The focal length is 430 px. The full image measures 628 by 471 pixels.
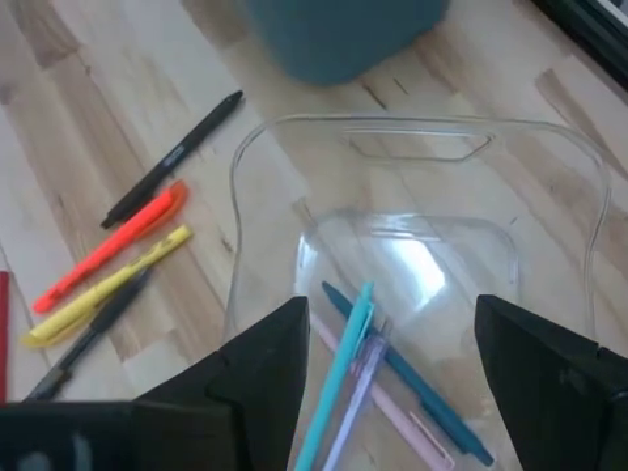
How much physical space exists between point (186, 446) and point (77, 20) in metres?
0.454

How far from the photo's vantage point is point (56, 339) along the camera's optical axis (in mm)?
311

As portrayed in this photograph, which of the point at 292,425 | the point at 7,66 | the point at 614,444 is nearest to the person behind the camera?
the point at 614,444

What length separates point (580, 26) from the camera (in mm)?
299

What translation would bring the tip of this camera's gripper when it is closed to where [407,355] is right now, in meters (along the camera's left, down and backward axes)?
(-0.039, 0.057, -0.158)

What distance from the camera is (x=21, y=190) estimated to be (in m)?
0.354

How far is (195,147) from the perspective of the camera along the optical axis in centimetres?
33.7

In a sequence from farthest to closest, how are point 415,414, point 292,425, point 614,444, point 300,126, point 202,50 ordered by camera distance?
1. point 202,50
2. point 300,126
3. point 415,414
4. point 292,425
5. point 614,444

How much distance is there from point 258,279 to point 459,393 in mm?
151

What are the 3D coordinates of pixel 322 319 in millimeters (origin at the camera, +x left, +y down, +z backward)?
(-6, 56, -282)

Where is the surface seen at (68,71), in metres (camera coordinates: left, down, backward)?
(0.208, -0.140, -0.380)

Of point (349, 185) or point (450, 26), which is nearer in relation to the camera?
point (349, 185)

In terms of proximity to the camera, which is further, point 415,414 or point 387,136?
point 387,136

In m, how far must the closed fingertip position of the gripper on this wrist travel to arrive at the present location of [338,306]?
0.176

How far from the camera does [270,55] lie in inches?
13.74

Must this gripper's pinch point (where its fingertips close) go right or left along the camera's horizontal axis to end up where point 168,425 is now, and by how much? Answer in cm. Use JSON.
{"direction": "left", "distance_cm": 3.5}

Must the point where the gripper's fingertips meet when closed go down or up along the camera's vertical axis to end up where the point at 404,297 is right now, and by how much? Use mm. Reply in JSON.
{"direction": "down", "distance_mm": 22}

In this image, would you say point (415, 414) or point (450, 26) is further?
point (450, 26)

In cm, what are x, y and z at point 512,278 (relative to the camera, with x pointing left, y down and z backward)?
(-12.9, 2.8, -26.6)

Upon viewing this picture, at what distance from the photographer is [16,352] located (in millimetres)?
315

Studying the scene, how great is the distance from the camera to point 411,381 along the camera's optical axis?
0.837 ft

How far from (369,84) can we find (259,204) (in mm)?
126

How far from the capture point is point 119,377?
0.296m

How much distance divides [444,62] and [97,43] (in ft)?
0.971

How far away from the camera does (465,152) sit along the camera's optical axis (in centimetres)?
29.6

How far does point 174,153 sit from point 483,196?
0.231 m

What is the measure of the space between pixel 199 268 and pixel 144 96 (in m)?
0.157
